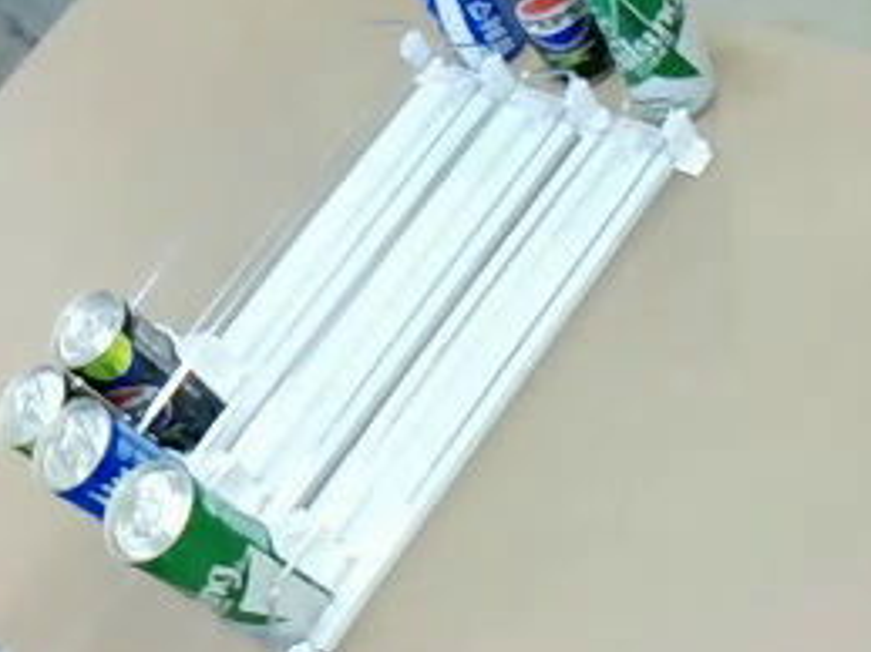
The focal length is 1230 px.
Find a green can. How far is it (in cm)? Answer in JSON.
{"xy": [173, 525], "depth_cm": 54.5}
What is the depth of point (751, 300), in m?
0.653
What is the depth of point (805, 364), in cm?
62.3
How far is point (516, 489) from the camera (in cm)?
65.2
